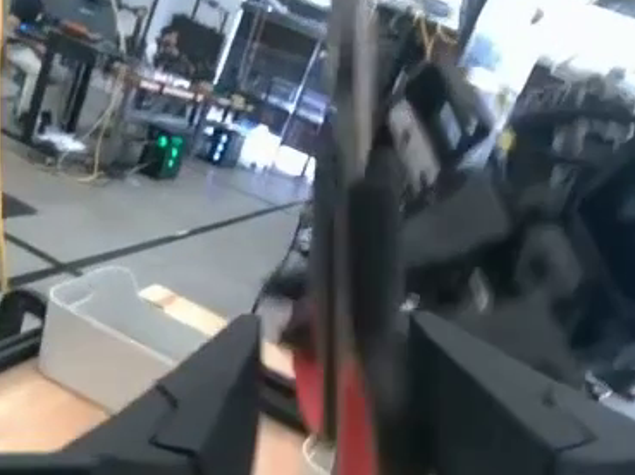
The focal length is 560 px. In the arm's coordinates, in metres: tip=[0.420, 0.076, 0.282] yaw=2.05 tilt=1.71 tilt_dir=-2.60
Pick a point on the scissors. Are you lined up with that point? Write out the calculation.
Scissors: pixel (345, 257)
Spot straight below the gripper: (337, 341)
Gap right in the picture ~ -0.007 m
Gap up in the picture ~ -0.010 m (measured in the arm's xy plane; from this camera angle, the point appears above the landing spot)
Picture right, in the arm's axes = (cos(yaw), sin(yaw)) = (cos(2.05), sin(2.05)) = (-0.461, 0.887)
Picture up, in the arm's axes = (-sin(yaw), cos(yaw)) = (-0.887, -0.461)
Move = gap right * picture right + gap up * picture up = -0.007 * (-0.461, 0.887) + (-0.010) * (-0.887, -0.461) = (0.012, -0.002) m
Goal = tip + move = (0.420, 0.076) + (0.012, -0.002) = (0.432, 0.074) m
Distance to move = sqrt(0.012**2 + (-0.002)**2) = 0.012 m
Lined up (within 0.02 m)? 0.012 < 0.02, so yes
